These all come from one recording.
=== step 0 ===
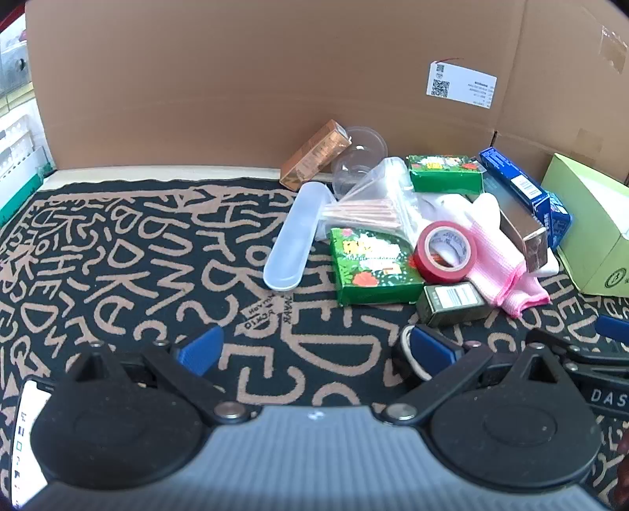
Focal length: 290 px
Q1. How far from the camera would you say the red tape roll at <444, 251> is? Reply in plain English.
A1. The range from the camera to the red tape roll at <444, 251> is 205 millimetres.

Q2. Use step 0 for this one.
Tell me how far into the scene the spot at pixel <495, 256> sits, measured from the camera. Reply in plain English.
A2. Seen from the camera, the spot at pixel <495, 256> lies at a depth of 183 millimetres.

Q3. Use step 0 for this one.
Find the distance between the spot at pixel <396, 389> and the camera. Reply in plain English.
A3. The image puts the spot at pixel <396, 389> at a depth of 159 millimetres.

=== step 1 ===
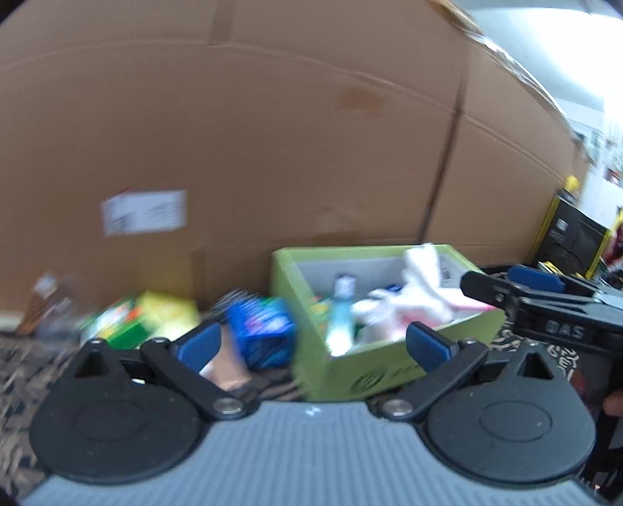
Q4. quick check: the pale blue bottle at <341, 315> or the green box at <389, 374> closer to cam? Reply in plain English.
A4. Of the pale blue bottle at <341, 315> and the green box at <389, 374>, the one in front from the camera's view is the green box.

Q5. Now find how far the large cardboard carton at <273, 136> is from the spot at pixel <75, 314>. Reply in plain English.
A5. A straight line from the spot at pixel <75, 314> to the large cardboard carton at <273, 136> would be 324 millimetres long.

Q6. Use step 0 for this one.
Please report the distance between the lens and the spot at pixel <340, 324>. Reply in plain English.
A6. The distance between the lens and the spot at pixel <340, 324> is 191 millimetres.

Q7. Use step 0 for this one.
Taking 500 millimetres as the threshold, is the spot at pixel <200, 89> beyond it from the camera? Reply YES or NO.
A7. NO.

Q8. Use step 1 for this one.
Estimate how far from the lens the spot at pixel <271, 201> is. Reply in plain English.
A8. From the look of it, the spot at pixel <271, 201> is 314 millimetres from the camera.

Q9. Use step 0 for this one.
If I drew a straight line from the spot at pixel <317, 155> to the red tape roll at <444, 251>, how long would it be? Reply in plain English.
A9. Straight-line distance, the spot at pixel <317, 155> to the red tape roll at <444, 251>: 158 millimetres.

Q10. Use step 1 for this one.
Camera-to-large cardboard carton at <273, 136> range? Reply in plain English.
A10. Looking through the camera, the large cardboard carton at <273, 136> is about 279 millimetres away.

